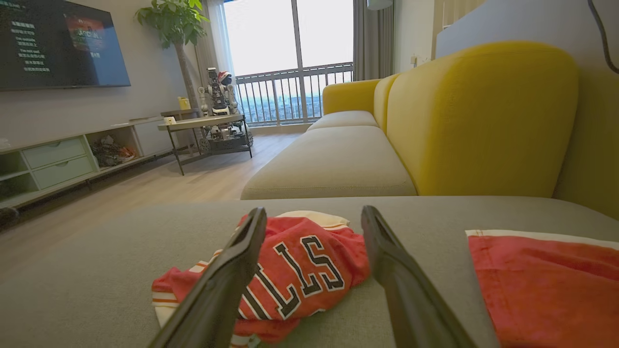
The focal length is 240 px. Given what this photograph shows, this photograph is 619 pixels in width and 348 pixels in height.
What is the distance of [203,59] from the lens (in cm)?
373.7

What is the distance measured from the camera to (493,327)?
205mm

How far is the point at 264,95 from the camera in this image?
13.611 feet

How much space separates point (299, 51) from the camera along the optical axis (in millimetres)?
3783

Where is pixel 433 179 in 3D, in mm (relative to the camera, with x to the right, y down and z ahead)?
(334, -39, 645)

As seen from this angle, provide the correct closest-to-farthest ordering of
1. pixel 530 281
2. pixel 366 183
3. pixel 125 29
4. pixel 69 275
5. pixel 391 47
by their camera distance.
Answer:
pixel 530 281, pixel 69 275, pixel 366 183, pixel 125 29, pixel 391 47

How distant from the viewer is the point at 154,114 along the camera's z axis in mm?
2990

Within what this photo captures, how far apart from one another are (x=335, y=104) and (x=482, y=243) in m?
2.91

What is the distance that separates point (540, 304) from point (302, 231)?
0.23 meters

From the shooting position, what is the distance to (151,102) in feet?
9.69

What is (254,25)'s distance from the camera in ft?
12.40

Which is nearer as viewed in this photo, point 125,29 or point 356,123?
point 356,123

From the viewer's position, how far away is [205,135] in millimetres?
3159

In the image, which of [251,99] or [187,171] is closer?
[187,171]

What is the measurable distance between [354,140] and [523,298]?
102.5cm

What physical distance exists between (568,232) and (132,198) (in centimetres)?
230.1

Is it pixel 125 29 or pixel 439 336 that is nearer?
pixel 439 336

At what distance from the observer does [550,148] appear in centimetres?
53.3

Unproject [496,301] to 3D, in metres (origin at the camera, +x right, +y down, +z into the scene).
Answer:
(0.176, 0.102, 0.219)

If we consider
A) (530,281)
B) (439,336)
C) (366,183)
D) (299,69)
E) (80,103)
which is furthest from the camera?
(299,69)

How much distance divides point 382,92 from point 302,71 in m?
2.52

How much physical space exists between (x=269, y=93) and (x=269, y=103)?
0.17 metres

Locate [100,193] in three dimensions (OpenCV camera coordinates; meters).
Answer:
(-1.801, -0.001, 2.006)
